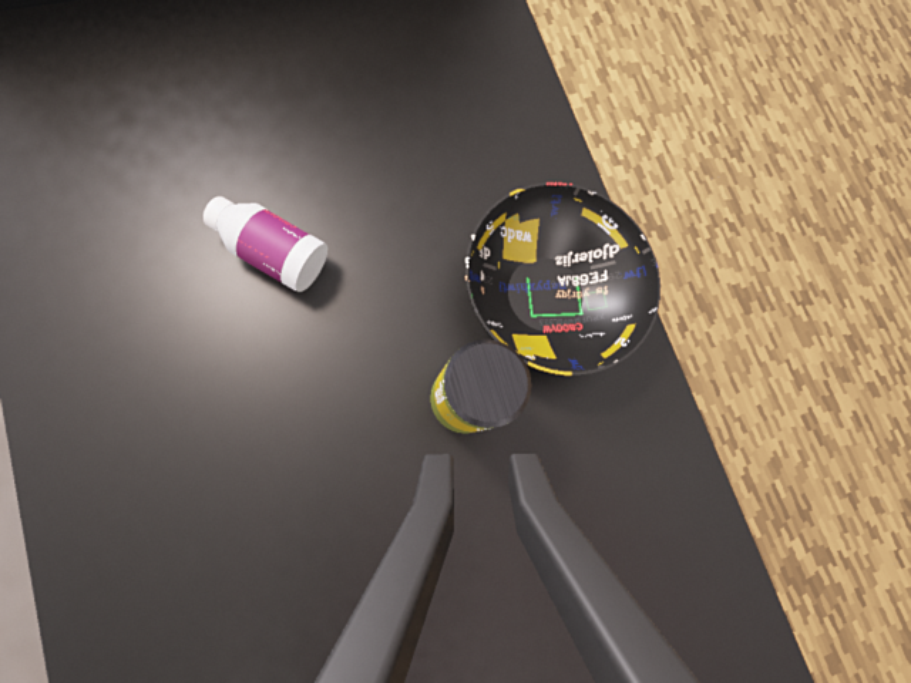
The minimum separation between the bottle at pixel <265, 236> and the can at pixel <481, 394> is 15 centimeters.
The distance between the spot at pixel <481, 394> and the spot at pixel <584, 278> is 22 centimeters.
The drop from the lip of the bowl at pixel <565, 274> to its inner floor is 6 centimeters.
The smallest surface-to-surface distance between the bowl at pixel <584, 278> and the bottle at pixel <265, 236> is 13 centimeters.
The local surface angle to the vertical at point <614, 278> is 49 deg.
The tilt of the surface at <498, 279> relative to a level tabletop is 35 deg.
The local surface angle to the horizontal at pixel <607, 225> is 56 deg.
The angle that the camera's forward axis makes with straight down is 15 deg.
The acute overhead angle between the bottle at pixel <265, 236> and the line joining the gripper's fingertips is 30 deg.
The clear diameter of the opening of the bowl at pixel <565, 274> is 18 centimeters.
